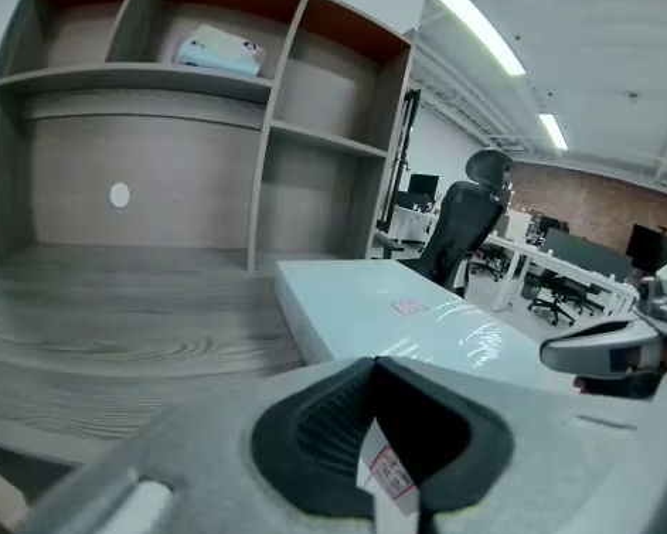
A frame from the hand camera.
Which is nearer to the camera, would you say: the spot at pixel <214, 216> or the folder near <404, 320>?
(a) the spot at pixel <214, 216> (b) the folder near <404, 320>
b

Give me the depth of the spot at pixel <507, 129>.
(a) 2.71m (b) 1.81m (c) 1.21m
a

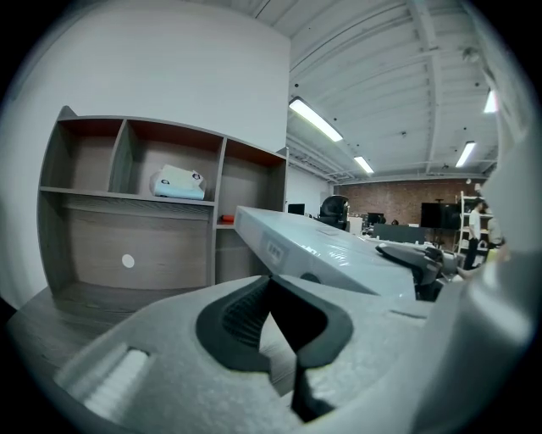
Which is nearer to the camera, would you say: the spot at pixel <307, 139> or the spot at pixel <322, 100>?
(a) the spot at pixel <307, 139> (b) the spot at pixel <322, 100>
b

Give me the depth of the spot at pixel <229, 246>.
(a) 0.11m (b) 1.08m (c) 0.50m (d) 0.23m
c

